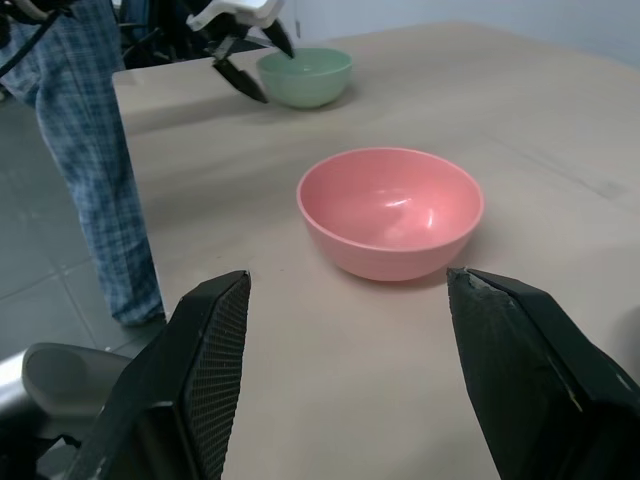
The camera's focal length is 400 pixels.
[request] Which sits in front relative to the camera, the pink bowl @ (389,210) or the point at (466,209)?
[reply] the point at (466,209)
